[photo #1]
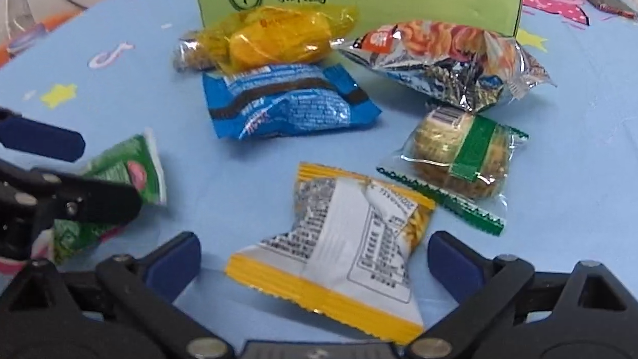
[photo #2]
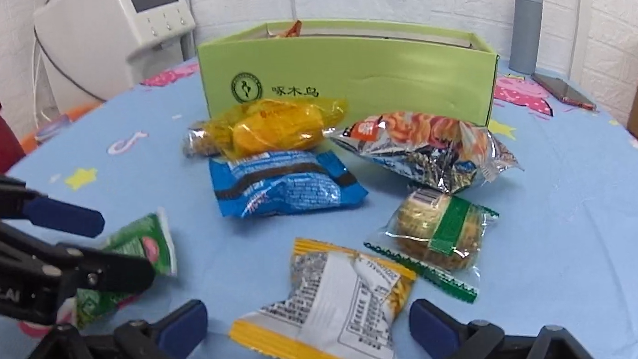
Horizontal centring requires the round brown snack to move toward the left.
